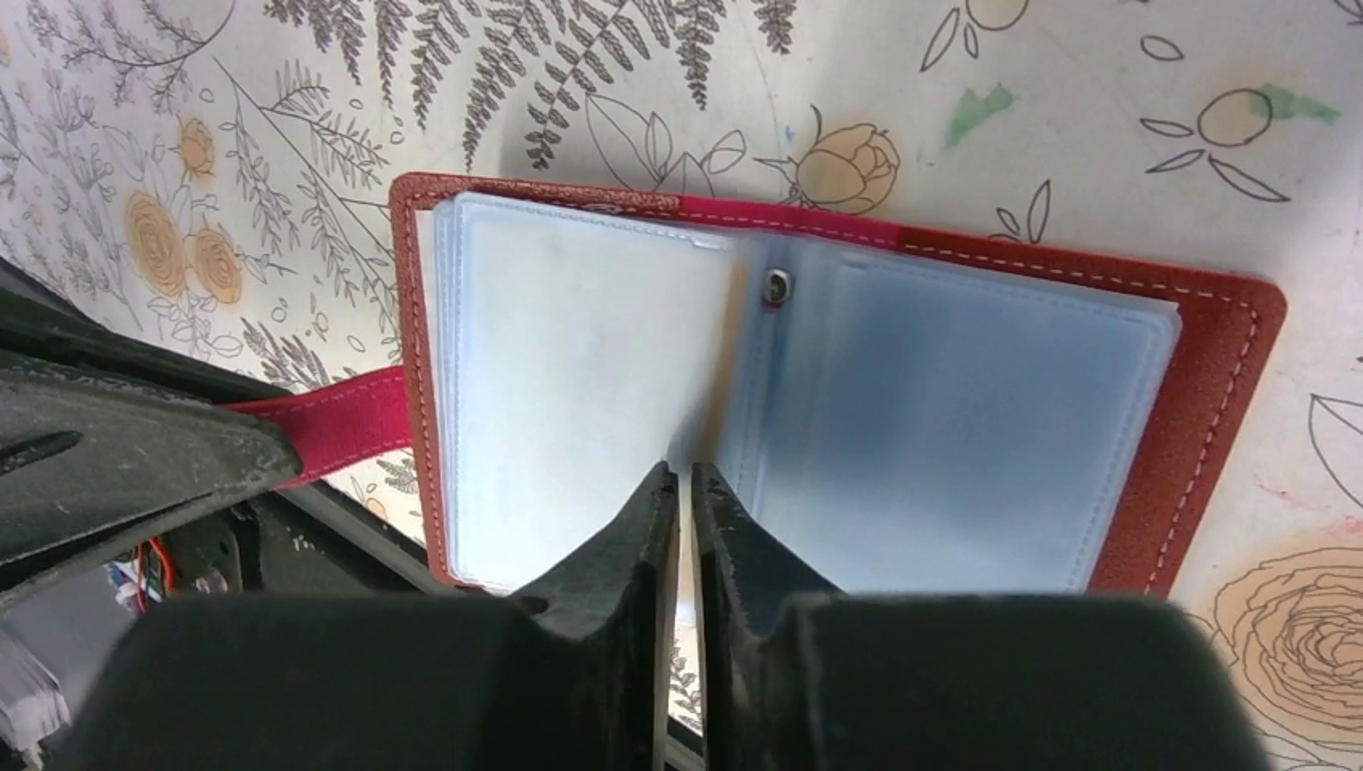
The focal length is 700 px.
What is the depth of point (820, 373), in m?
0.130
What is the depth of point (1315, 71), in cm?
9.4
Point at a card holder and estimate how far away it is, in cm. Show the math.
Location: (915, 400)
Opposite edges: (434, 385), (1125, 472)
Size in pixels = √((1125 - 434)² + (472 - 385)²) = 696 px
Real size ≈ 13.1 cm
Depth = focal length × real size / size in pixels = 700 × 13.1 / 696 = 13.2 cm
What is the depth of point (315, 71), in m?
0.189
